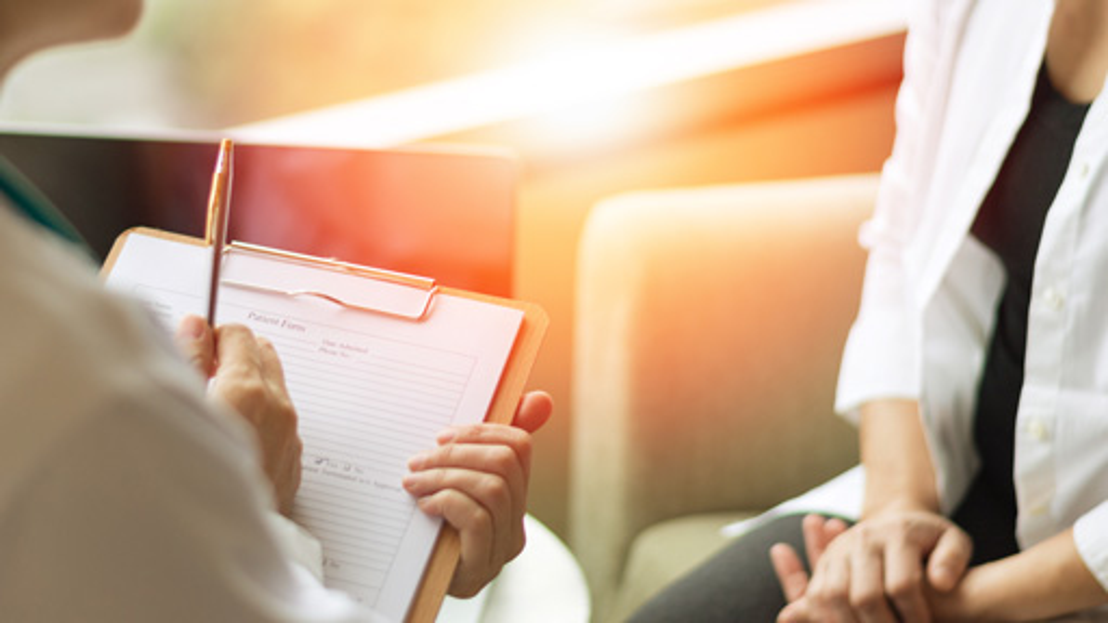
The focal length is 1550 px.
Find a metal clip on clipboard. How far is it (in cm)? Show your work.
Position in the image: (340, 269)
Edges: (223, 256), (433, 299)
Size in pixels = √((433 − 223)² + (299 − 256)²) = 214 px
True size ≈ 12.3 cm
Distance = focal length × true size / size in pixels = 1550 × 12.3 / 214 = 89.1 cm
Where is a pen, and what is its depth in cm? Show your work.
Position in the image: (219, 219)
Edges: (213, 327), (226, 139)
Size in pixels = √((226 − 213)² + (327 − 139)²) = 188 px
True size ≈ 10.1 cm
Distance = focal length × true size / size in pixels = 1550 × 10.1 / 188 = 83.3 cm
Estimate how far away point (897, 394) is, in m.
1.172
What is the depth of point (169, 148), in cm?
116.7
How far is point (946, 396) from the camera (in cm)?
114.7
